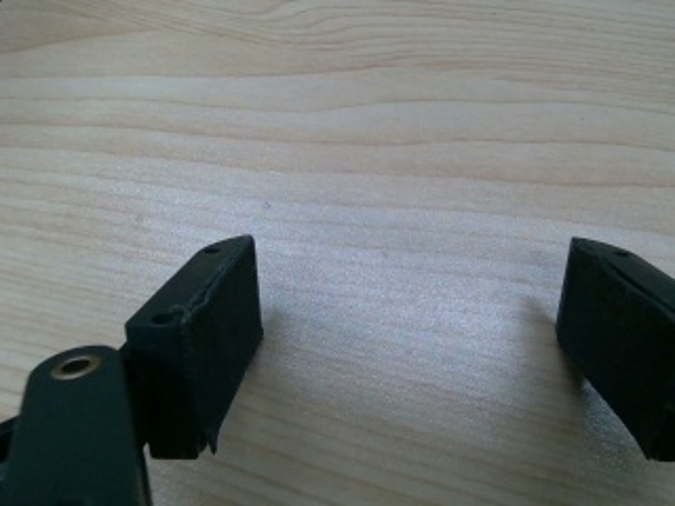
Pixel (412, 329) — depth? (in cm)
10.4
Would you say pixel (652, 283) is behind pixel (285, 237), depth-wise, from the camera's view? (yes/no)
no
From the camera, how far is pixel (477, 24)? (in cm)
15.3
Pixel (598, 57) — depth? (in cm)
14.2
What distance separates pixel (612, 325) from the camera? (in cm)
7.1
